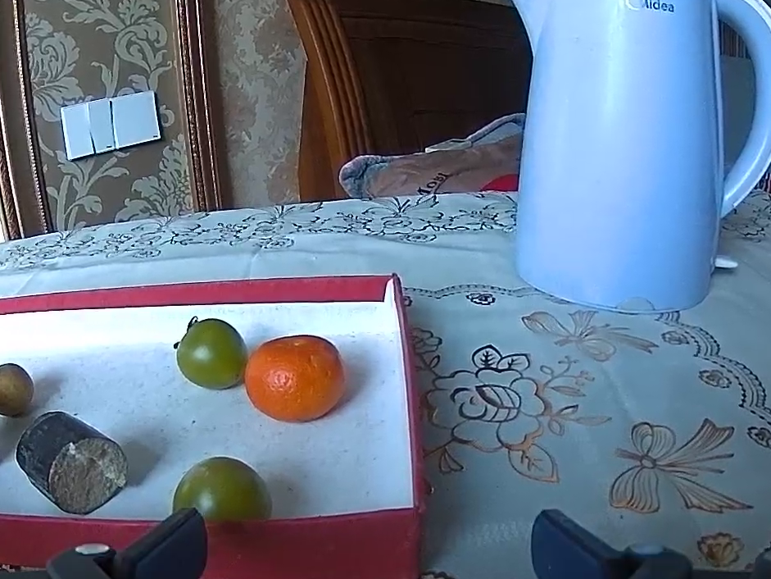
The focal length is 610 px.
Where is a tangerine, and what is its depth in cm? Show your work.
Pixel: (293, 376)
Edges: (245, 383), (344, 373)
Apparent span = sqrt((344 - 245)^2 + (383 - 373)^2) = 100 px
Actual span: about 4.3 cm
Depth = focal length * actual span / apparent span = 610 * 4.3 / 100 = 26.2 cm
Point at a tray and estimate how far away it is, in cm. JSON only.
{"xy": [343, 476], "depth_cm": 23.7}
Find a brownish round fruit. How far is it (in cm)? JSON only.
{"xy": [11, 391], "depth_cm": 27.4}
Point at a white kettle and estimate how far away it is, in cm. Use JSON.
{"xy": [625, 191], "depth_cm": 34.6}
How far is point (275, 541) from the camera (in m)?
0.176
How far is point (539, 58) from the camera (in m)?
0.358
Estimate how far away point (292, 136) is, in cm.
123.5
